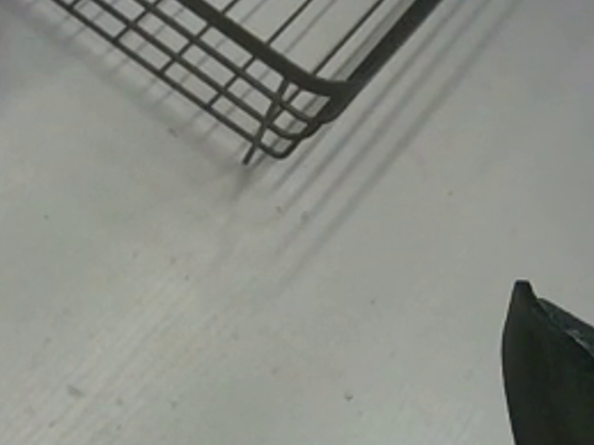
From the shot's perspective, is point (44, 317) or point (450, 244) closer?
point (44, 317)

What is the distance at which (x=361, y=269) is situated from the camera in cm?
45.2

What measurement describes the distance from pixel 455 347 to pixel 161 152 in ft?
0.580

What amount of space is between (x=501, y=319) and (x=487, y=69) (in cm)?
15.9

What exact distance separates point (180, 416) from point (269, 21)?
0.759 feet

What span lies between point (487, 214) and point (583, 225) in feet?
0.189

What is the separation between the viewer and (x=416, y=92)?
1.679ft

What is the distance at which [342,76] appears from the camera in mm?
502

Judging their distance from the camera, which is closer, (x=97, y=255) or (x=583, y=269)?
(x=97, y=255)

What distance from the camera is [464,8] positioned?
55.1cm

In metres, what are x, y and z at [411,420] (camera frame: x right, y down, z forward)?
(0.054, 0.093, 0.422)

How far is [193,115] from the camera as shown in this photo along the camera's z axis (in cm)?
46.9

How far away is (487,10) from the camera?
55.5cm

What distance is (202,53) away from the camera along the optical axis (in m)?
0.489

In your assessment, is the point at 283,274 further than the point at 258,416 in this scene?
Yes

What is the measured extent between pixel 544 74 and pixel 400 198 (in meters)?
0.139

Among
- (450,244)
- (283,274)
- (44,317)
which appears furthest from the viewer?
(450,244)

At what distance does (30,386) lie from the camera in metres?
0.387

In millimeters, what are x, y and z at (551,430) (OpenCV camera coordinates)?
(35, 28, 123)

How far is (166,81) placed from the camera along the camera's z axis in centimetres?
47.4

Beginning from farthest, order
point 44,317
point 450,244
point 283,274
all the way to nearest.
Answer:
point 450,244 → point 283,274 → point 44,317

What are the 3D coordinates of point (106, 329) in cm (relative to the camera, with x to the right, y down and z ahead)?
(-8.7, 4.8, 40.7)

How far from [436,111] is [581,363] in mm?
407
